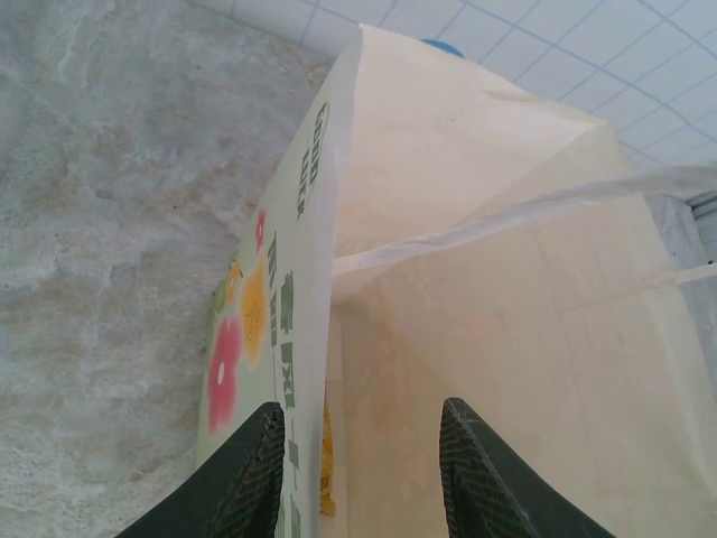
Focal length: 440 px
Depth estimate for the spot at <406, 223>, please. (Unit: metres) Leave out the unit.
0.243
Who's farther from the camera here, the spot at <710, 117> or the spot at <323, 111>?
spot at <710, 117>
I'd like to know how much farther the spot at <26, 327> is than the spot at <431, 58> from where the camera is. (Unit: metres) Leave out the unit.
0.141
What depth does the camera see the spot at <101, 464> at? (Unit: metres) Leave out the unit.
0.279
